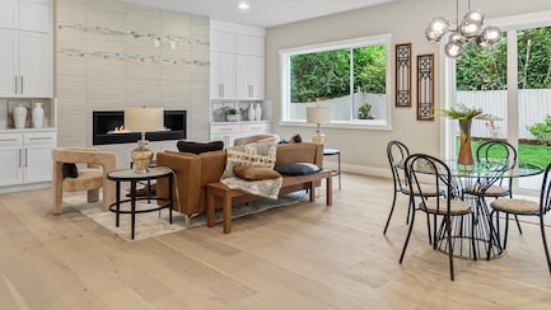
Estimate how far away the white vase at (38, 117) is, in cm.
577.7
